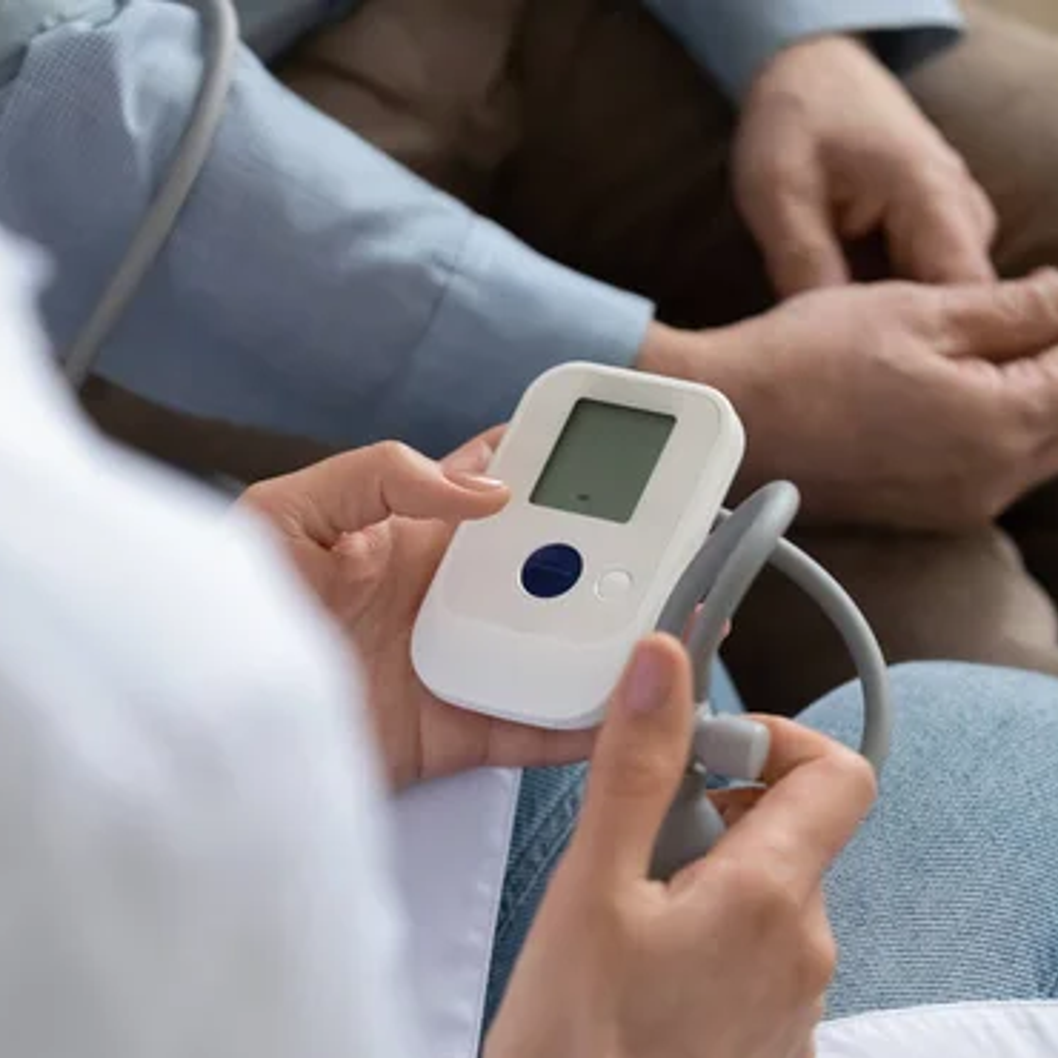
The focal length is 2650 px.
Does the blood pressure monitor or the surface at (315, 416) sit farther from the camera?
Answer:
the surface at (315, 416)
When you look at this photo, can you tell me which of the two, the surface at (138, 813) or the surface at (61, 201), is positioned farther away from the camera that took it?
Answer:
the surface at (61, 201)
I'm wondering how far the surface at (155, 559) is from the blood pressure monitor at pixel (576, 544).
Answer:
0.344 m
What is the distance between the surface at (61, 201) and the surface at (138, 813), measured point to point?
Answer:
0.515 m
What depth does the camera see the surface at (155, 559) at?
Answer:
0.525 m
